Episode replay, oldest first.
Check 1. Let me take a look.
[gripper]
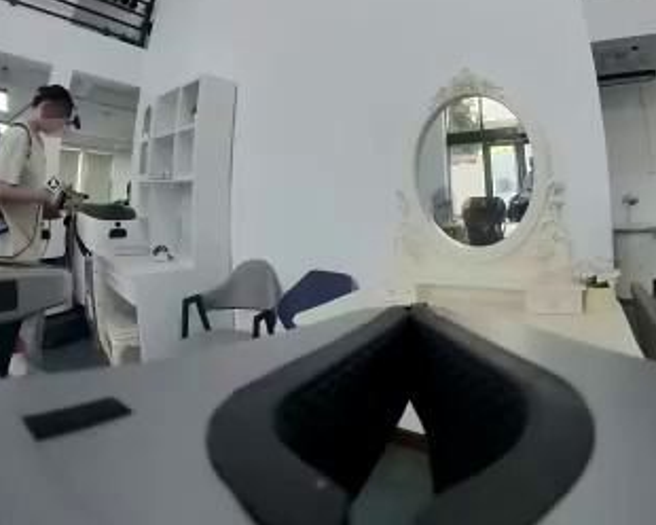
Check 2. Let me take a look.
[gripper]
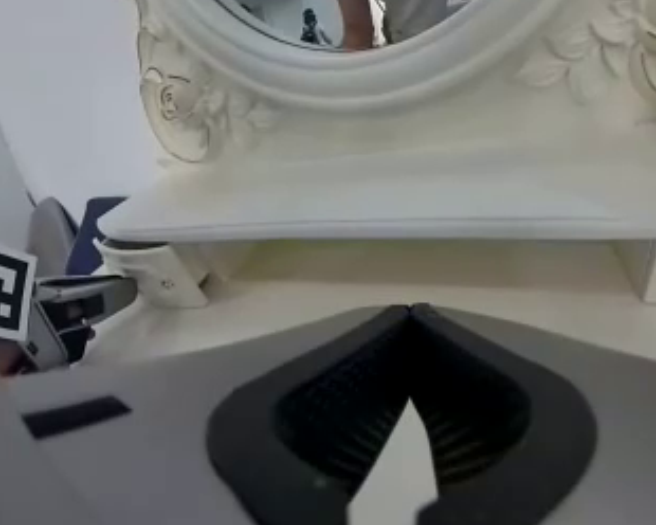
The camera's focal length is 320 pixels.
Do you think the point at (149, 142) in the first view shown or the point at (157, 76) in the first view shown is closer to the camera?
point at (149, 142) in the first view shown
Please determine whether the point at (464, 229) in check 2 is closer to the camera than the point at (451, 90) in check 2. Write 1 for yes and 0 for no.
1
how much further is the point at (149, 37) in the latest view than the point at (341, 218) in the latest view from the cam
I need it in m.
0.1
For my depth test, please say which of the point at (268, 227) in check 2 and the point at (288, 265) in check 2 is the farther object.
point at (288, 265) in check 2
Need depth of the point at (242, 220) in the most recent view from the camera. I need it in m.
0.3
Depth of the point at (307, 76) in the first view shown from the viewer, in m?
1.5
